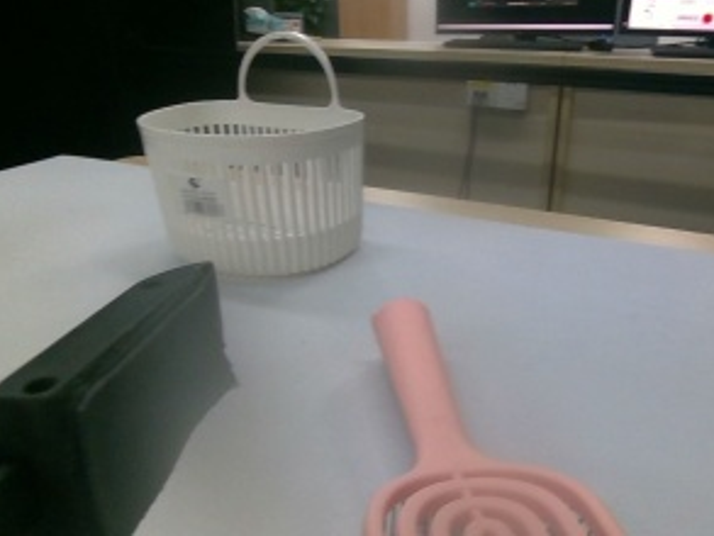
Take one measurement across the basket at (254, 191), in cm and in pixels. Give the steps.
True size ~ 14.3 cm
Edge pixels: (157, 188), (361, 132)
Size in the image = sqrt((361 - 157)**2 + (188 - 132)**2) = 212 px
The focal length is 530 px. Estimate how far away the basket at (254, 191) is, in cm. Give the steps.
Distance from the camera = focal length * true size / size in the image = 530 * 14.3 / 212 = 35.8 cm
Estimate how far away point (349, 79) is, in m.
1.647
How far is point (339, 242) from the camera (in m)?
0.380
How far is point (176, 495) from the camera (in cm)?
20.1
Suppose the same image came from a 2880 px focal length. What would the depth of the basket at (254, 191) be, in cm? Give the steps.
Distance from the camera = focal length * true size / size in the image = 2880 * 14.3 / 212 = 194.3 cm
